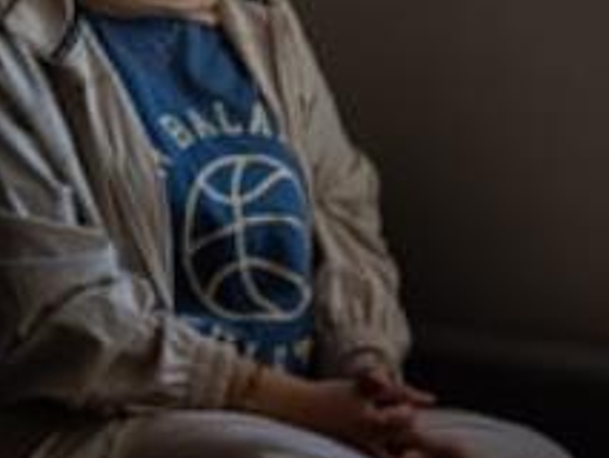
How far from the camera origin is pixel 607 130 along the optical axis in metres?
1.90

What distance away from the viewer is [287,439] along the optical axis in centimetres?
135

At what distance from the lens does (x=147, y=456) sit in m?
1.39

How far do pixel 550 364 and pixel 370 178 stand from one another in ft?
0.92

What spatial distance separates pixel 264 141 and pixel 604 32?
1.56 ft

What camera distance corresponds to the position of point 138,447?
1399 millimetres

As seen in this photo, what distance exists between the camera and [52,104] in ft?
5.01

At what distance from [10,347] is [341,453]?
30 centimetres

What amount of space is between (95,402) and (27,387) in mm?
61

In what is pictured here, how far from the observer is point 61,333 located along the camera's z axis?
1398 mm

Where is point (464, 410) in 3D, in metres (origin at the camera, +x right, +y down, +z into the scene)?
(0.16, 0.19, 1.73)

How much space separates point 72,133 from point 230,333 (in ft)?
0.78

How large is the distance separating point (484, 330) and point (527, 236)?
123 mm

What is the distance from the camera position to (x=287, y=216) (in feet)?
5.31

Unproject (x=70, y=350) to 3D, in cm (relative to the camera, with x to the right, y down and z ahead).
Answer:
(-20, 10, 140)

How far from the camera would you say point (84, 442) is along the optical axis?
1417mm

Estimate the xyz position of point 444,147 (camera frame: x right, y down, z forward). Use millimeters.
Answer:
(175, -102, 2086)

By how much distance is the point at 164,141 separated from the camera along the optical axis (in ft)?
5.15
